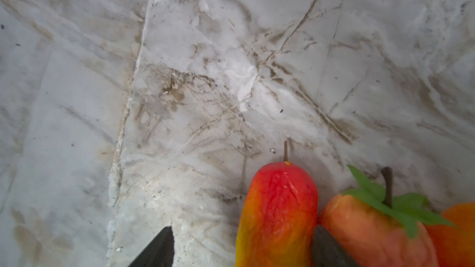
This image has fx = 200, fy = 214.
* **the strawberry near x=375, y=242 offset left or right of the fingertips (inches; count right as positive):** 2.3
* **range to the strawberry near x=375, y=242 (inches):** 3.3
